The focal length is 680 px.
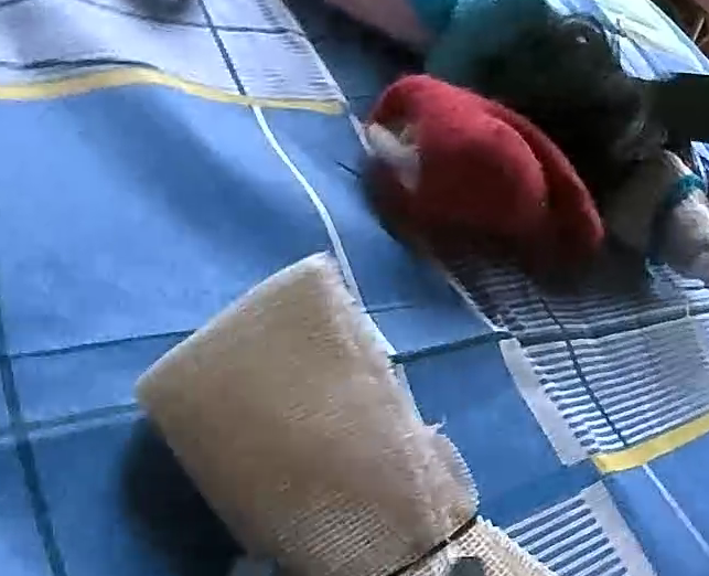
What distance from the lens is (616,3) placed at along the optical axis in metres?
0.574

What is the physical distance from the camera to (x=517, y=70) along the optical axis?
9.55 inches

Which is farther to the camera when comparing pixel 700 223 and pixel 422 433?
pixel 700 223

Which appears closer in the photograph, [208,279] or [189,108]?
[208,279]

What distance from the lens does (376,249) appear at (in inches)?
8.10

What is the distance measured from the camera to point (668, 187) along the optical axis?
0.256m

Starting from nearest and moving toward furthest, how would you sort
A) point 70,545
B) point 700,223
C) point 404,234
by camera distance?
1. point 70,545
2. point 404,234
3. point 700,223

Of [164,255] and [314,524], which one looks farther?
[164,255]

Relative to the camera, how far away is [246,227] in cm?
18.7

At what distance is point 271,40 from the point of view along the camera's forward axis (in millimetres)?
256

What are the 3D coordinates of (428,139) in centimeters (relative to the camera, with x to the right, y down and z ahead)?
(2.2, -4.5, 19.8)

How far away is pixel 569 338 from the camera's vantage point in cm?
22.5

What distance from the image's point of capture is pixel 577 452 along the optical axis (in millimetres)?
182

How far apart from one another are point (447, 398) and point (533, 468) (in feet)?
0.099

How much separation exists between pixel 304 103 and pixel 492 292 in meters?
0.095

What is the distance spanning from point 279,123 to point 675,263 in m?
0.165

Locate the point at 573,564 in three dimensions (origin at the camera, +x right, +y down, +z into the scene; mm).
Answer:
(56, 68, 153)

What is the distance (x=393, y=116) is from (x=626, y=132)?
0.101 meters

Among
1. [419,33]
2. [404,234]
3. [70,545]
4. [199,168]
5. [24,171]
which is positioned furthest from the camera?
[419,33]

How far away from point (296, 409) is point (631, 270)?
0.201 meters

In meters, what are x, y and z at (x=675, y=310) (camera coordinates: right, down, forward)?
(0.142, 0.006, 0.277)

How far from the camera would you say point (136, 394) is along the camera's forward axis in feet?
0.423

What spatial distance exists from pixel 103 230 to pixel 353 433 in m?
0.086
